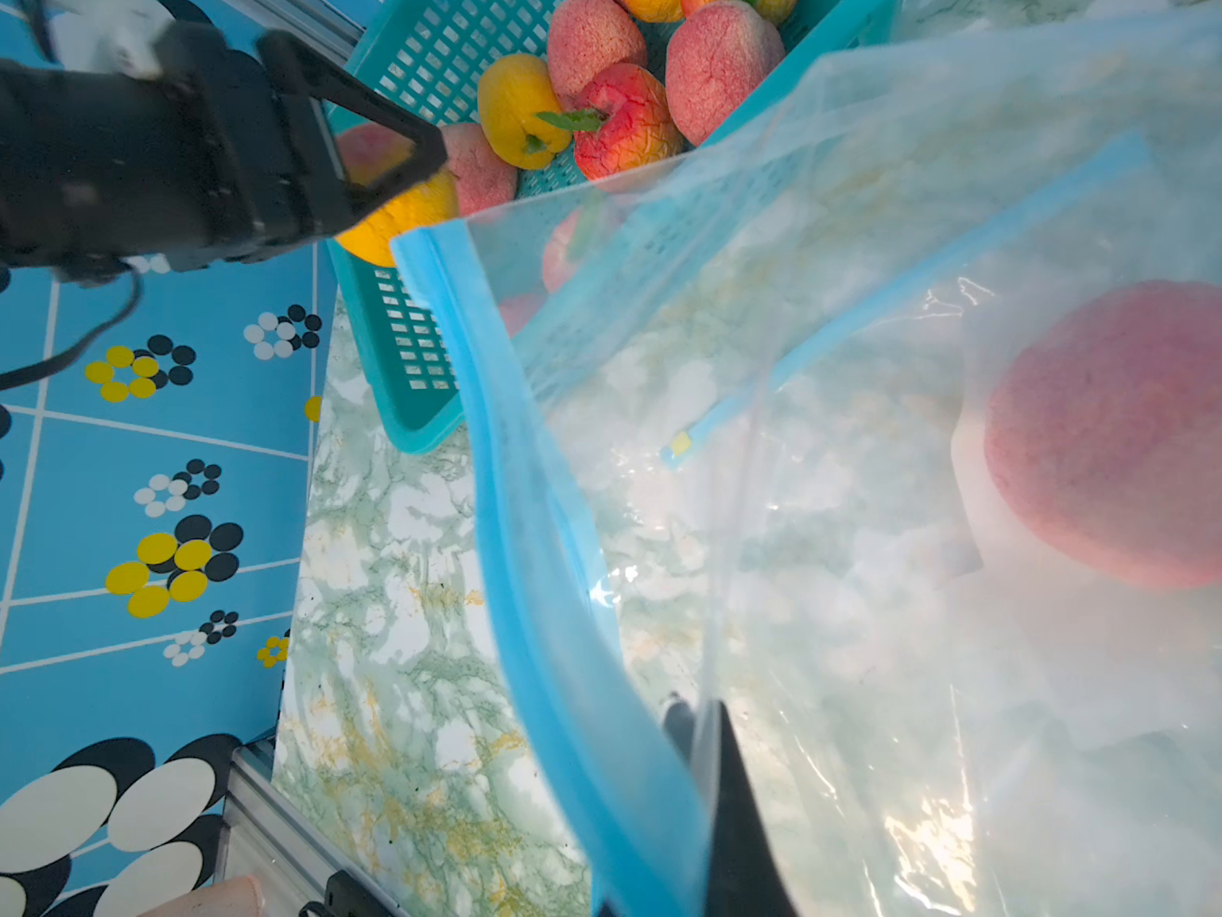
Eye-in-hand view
Would the peach at <723, 47> lead if the pink fruit at <484, 176> and the peach at <723, 47> got reeled in toward the camera together?
Answer: Yes.
Would a coin placed midway between the pink fruit at <484, 176> and the peach at <723, 47> be on the left of the peach at <723, 47> in the photo?
Answer: Yes.
Tallying items from right to left across the image, does the peach at <723, 47> get tallied before the yellow fruit at <516, 93>?
Answer: Yes.
If the camera's view of one object were obstructed by the other after lining them up, which would be doing the obstructing, the peach at <723, 47> or the pink fruit at <484, 176>?
Answer: The peach.
